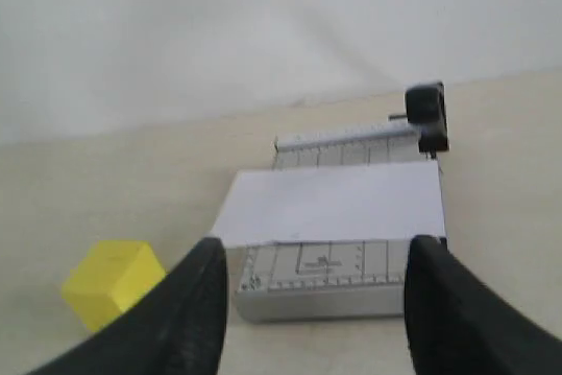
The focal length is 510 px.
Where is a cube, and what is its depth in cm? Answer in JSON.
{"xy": [119, 271], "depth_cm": 47.5}
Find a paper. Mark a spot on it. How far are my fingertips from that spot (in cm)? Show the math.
Where the fingertips would meet: at (316, 271), depth ≈ 12.0 cm
Paper: at (381, 201), depth ≈ 49.3 cm
Ahead = object depth - fingertip depth = 49.3 - 12.0 = 37.3 cm
Right of the fingertips ≈ 6.1 cm
Down from the fingertips ≈ 3.2 cm
Straight-line distance = √(ahead² + right² + down²) = √(37.3² + 6.1² + 3.2²) = 37.9 cm
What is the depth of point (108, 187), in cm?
72.1
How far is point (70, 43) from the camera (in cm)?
76.1
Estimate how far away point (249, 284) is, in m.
0.45
